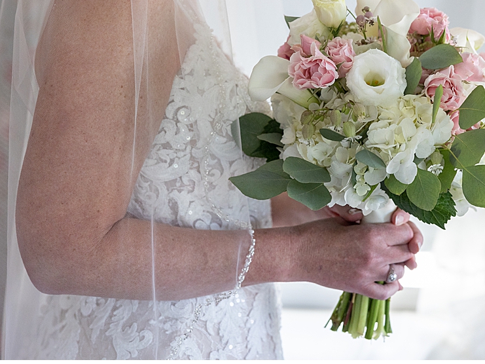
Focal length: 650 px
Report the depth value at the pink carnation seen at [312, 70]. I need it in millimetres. around 624 mm
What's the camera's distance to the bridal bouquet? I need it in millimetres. around 617 mm
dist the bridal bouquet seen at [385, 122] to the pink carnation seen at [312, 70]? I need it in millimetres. around 85 mm
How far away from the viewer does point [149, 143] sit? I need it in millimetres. around 645 mm
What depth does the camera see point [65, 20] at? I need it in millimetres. around 615 mm
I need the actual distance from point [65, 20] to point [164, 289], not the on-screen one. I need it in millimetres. around 279 mm
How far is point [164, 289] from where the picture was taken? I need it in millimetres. around 660 mm
